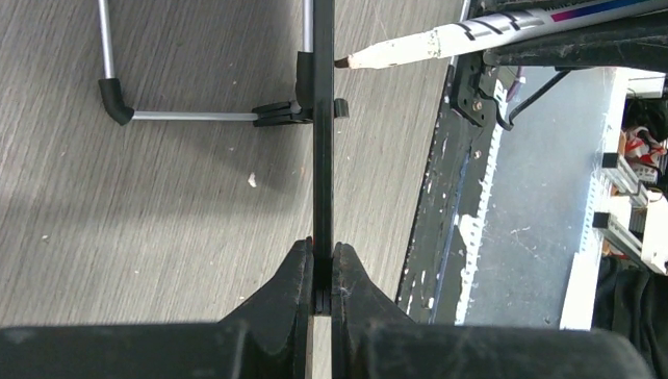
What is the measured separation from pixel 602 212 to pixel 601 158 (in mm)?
101

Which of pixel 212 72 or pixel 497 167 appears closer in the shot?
pixel 212 72

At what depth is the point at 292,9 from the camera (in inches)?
13.14

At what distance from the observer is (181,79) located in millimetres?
277

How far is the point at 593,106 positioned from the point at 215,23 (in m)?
0.731

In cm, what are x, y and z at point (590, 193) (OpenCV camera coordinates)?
(45.5, 0.7, 80.0)

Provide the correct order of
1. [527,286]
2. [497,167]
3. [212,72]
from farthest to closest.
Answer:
[527,286] > [497,167] > [212,72]

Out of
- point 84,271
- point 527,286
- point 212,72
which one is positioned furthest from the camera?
point 527,286

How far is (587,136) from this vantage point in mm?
777

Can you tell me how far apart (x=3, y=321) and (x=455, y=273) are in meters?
0.413

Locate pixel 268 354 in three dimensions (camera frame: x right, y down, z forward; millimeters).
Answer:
(-6, 16, 43)

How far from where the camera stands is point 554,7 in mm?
138

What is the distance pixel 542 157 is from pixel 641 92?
3.315 m

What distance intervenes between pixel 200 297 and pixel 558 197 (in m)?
0.596

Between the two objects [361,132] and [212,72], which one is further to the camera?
[361,132]

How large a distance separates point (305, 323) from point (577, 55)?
114 millimetres

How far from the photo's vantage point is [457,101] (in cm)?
47.8

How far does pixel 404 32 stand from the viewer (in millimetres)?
426

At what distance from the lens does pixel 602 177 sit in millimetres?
833

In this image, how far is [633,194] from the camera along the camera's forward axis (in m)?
0.913

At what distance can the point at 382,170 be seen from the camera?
0.413 meters

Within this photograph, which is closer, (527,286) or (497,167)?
(497,167)

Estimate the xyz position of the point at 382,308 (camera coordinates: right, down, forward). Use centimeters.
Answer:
(1.0, 2.4, 9.0)
